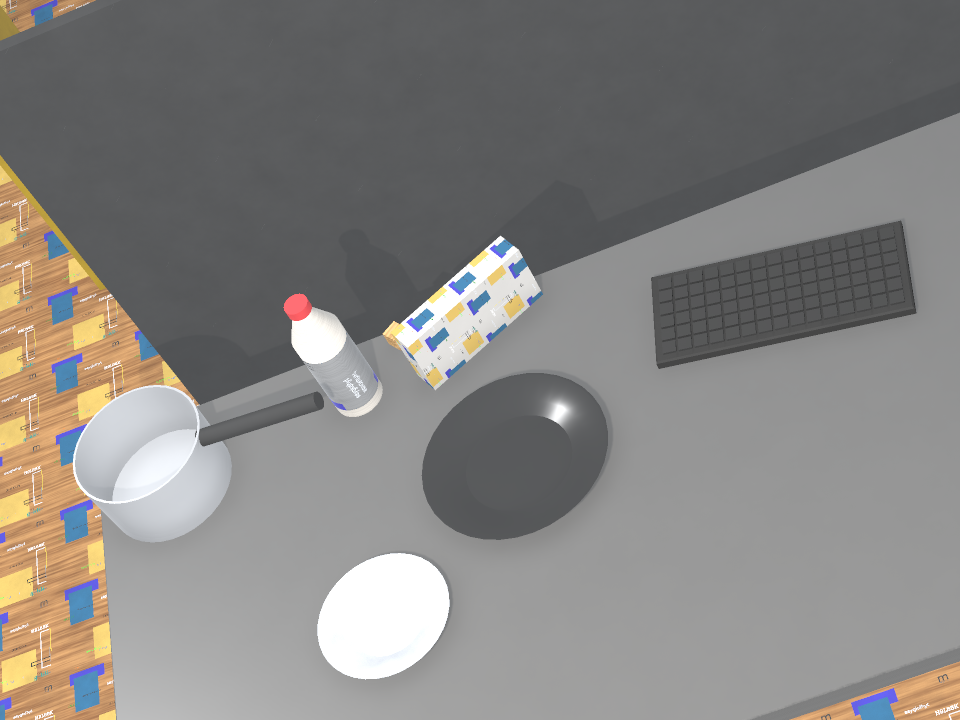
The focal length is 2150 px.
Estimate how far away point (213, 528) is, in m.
2.599
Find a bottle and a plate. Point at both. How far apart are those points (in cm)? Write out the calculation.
Bottle: at (332, 358), depth ≈ 253.5 cm
Plate: at (383, 616), depth ≈ 243.0 cm
Difference in the image plane ≈ 29.9 cm
Depth difference = 253.5 − 243.0 = 10.5 cm
Straight-line distance = √(difference in the image plane² + depth difference²) = √(29.9² + 10.5²) = 31.7 cm
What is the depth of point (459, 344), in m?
2.586
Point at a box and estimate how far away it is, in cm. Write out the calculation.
Position in the image: (467, 312)
Edge pixels: (410, 363), (525, 262)
Apparent size = √((525 − 410)² + (363 − 262)²) = 153 px
Physical size ≈ 18.5 cm
Distance from the camera = focal length × physical size / apparent size = 2150 × 18.5 / 153 = 260.0 cm
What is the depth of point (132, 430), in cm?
269.0
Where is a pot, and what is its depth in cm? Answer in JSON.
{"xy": [156, 451], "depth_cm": 270.0}
